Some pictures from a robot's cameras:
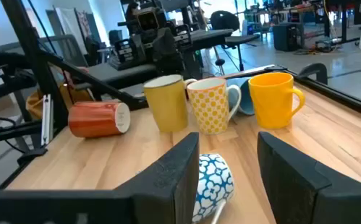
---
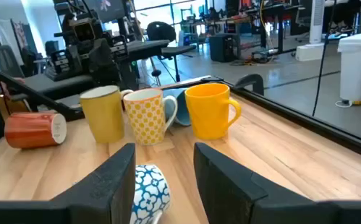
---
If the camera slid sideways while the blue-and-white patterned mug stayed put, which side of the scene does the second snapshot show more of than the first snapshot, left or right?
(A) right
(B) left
A
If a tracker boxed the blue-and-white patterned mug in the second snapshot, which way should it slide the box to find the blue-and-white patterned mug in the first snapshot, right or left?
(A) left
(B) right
B
